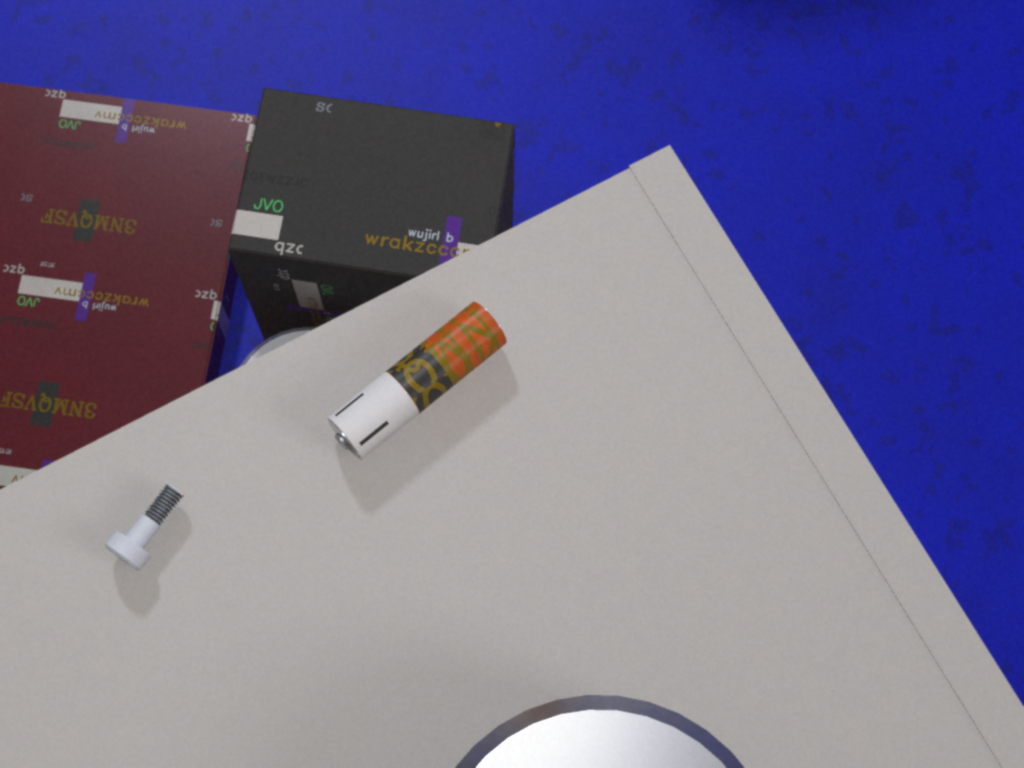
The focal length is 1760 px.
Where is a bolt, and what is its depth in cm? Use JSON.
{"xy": [143, 530], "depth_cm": 44.8}
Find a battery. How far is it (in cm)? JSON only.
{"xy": [417, 380], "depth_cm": 45.5}
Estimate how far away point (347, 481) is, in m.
0.46
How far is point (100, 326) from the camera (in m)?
0.78
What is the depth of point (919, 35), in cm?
85.2
